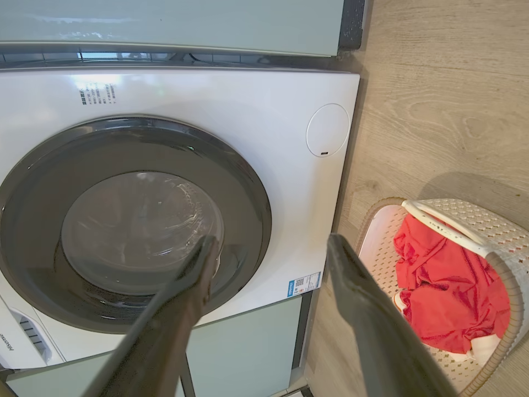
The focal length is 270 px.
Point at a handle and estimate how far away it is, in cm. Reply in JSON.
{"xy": [418, 210], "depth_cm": 33.6}
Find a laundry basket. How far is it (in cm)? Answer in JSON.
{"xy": [516, 252], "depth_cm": 28.5}
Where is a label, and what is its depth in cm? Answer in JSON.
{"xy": [303, 284], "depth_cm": 81.3}
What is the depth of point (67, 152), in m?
0.41
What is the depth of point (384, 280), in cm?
51.5
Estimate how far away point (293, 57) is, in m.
0.54
